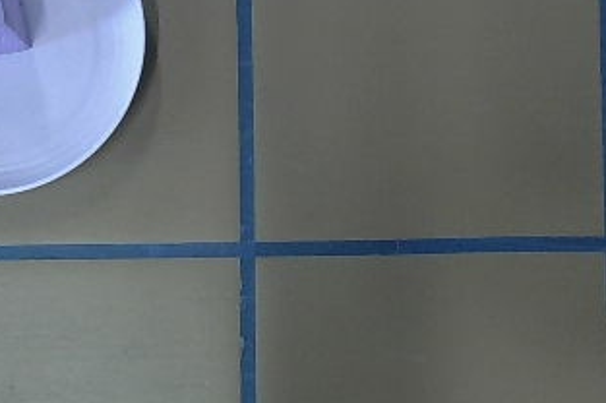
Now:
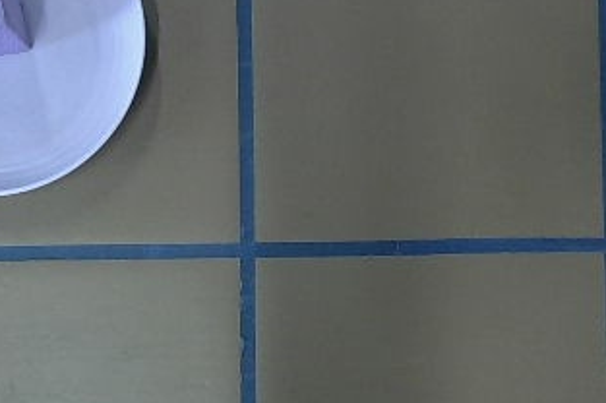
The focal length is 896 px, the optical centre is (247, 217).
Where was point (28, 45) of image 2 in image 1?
[27, 44]
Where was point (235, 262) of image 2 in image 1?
[235, 261]
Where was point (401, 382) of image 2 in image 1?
[401, 382]
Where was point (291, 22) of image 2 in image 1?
[291, 20]
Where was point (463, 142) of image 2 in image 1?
[464, 141]
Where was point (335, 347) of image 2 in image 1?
[336, 347]
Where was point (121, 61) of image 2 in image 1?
[120, 59]
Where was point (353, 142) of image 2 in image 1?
[353, 141]
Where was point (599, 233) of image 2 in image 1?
[599, 232]
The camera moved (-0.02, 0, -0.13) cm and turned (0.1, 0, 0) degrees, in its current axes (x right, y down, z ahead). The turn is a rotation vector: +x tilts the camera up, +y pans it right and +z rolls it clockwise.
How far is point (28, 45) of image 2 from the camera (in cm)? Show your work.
In image 1: (27, 44)
Lens distortion: small
Without the rotation = (27, 44) rotated by (-0.1, 0, 0) degrees = (27, 46)
Disparity in x = 27 - 28 = -1 px, too small to triangulate
Estimated depth: about 57.5 cm
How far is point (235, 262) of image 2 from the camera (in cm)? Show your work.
In image 1: (235, 261)
Lens distortion: small
Without the rotation = (235, 261) rotated by (-0.1, 0, 0) degrees = (235, 263)
Disparity in y = 263 - 262 = 1 px, too small to triangulate
Estimated depth: about 58.3 cm
